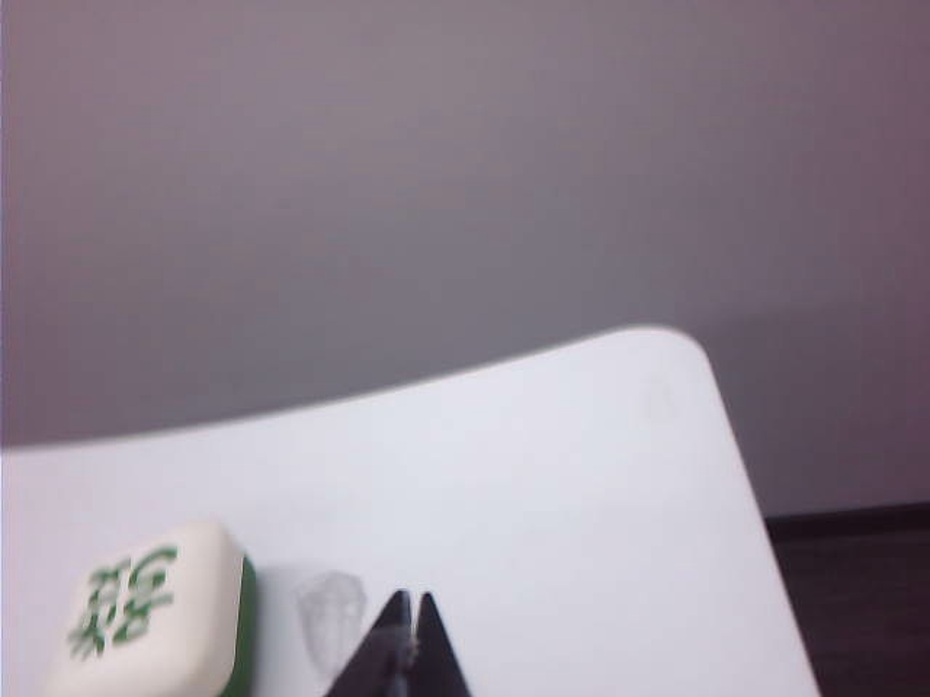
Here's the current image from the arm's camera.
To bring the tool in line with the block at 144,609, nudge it left.
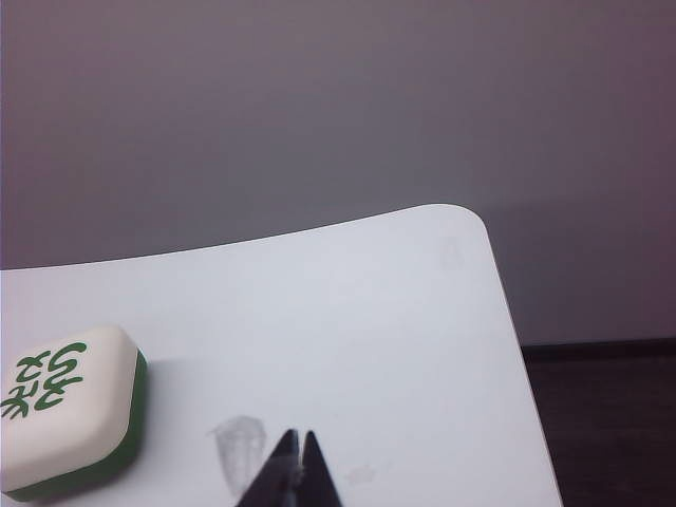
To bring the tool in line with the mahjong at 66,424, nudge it left.
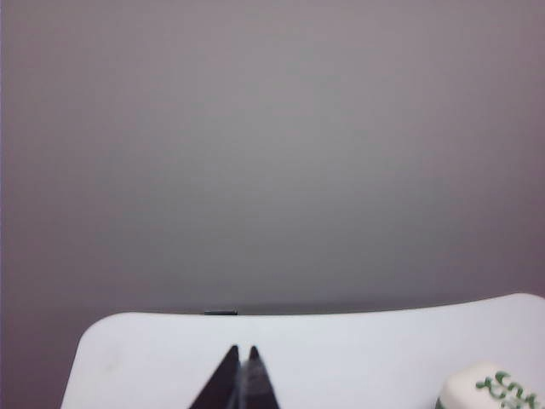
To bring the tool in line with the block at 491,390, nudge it right.
